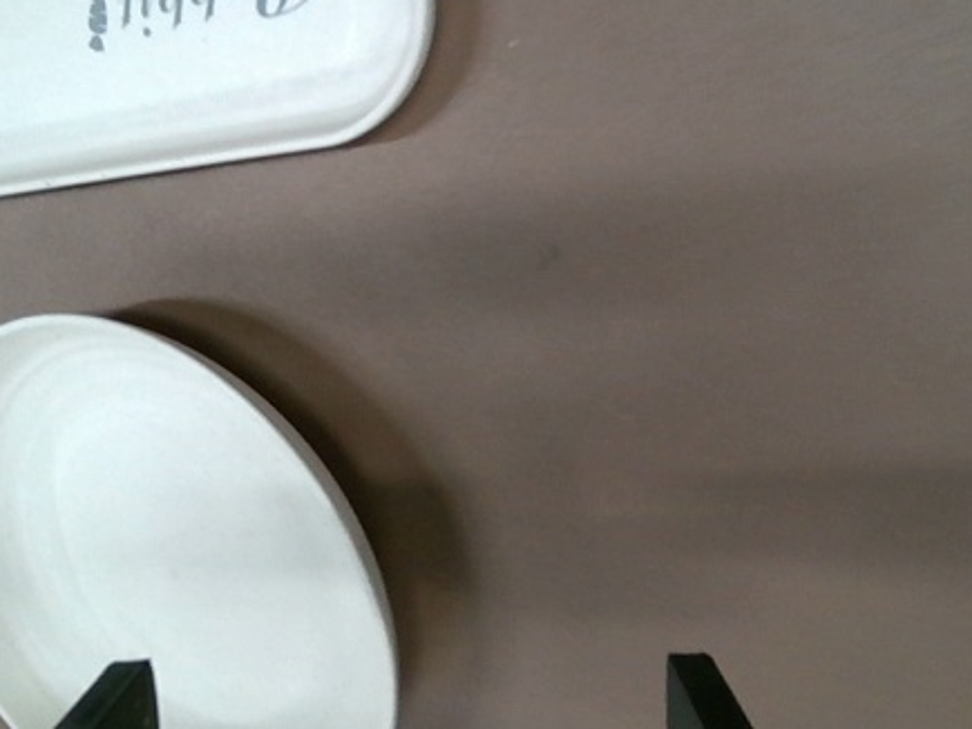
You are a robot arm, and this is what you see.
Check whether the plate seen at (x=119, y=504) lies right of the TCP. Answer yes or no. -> No.
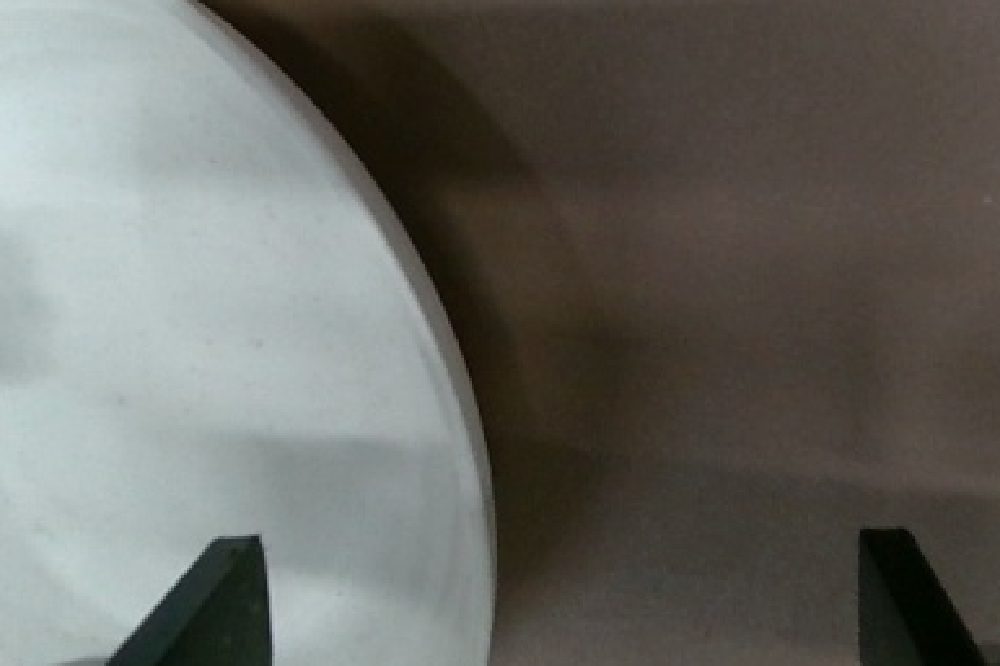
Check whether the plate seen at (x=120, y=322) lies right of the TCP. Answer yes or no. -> No.
